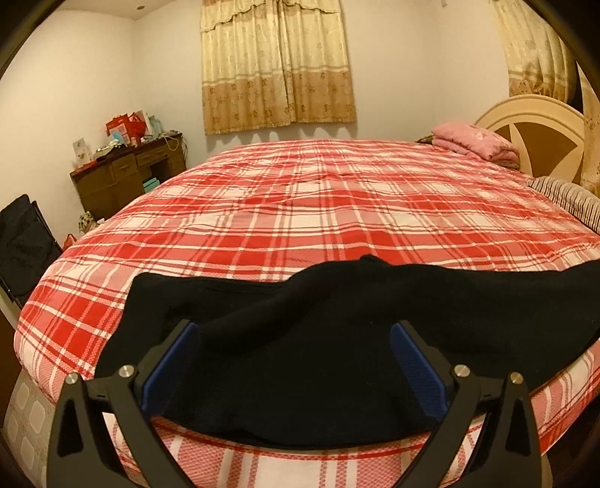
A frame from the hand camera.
In camera coordinates, point 318,244 has a depth of 11.5 in.
Straight-line distance, point 253,176 to point 452,200: 20.3 in.
In camera coordinates, point 211,237 has a depth of 12.7 in.
The range from the camera to point 161,131 is 81.3 in.
The depth offset of point 251,92 relative to point 253,176 is 48.8 in.
